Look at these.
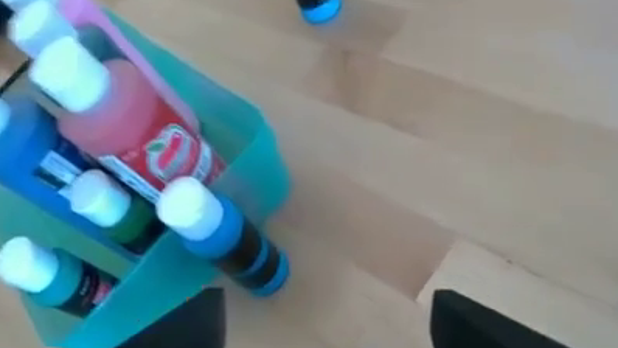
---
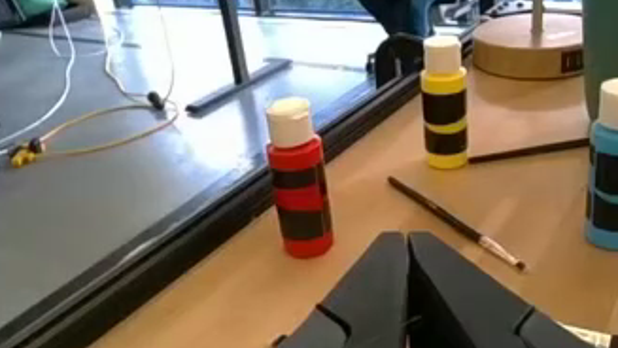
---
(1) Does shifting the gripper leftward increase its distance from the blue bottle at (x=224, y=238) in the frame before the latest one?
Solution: no
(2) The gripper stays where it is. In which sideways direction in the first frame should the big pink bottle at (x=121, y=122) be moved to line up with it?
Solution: right
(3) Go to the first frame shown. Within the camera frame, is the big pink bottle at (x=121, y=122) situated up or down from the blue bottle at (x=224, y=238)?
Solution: up
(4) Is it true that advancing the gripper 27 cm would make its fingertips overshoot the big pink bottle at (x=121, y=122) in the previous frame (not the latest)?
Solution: yes
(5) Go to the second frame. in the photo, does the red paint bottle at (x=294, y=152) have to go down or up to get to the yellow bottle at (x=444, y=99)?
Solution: up
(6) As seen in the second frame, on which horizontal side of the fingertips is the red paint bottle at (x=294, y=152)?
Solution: left
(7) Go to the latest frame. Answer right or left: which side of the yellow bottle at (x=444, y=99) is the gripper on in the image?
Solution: left
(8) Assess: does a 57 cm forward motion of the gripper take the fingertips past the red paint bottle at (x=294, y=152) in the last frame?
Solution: yes
